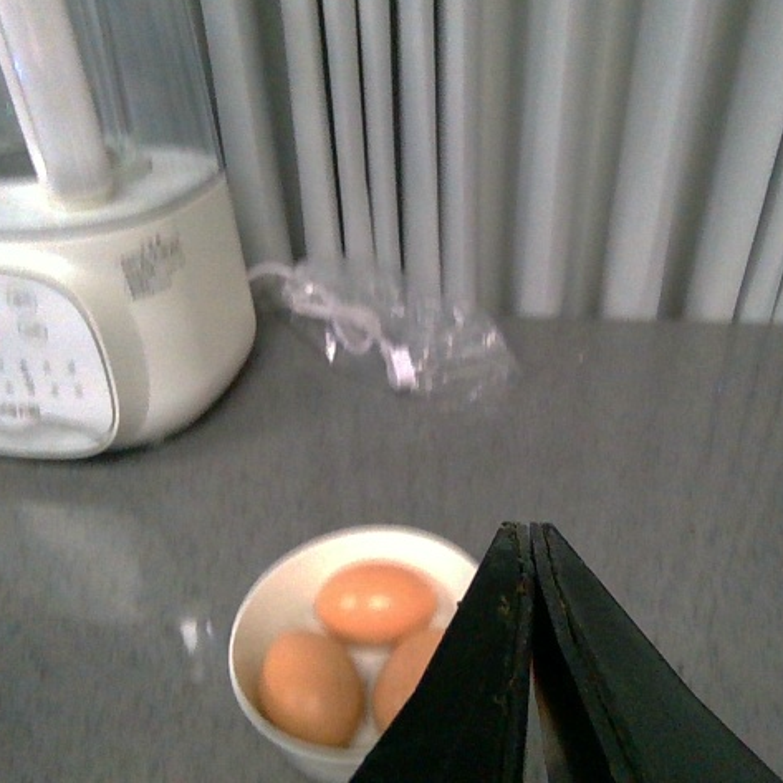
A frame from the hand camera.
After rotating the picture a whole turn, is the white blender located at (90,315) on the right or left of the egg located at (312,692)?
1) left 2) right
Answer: 1
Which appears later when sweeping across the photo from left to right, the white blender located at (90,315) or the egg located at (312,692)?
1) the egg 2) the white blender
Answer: 1
